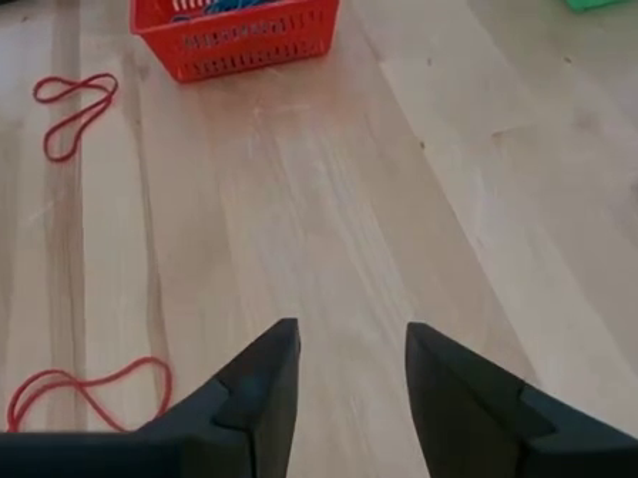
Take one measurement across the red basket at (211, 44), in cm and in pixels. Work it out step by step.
Actual span ≈ 13.5 cm
Edges: (145, 41), (331, 41)
Span in pixels = 331 - 145 = 186 px
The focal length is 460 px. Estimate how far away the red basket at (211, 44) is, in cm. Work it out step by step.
Distance from the camera = focal length * actual span / span in pixels = 460 * 13.5 / 186 = 33.4 cm
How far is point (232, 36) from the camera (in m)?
0.331
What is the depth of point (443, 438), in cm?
8.2
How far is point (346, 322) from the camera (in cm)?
25.9
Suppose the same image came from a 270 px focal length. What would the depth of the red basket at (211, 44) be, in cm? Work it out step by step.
Distance from the camera = focal length * actual span / span in pixels = 270 * 13.5 / 186 = 19.6 cm
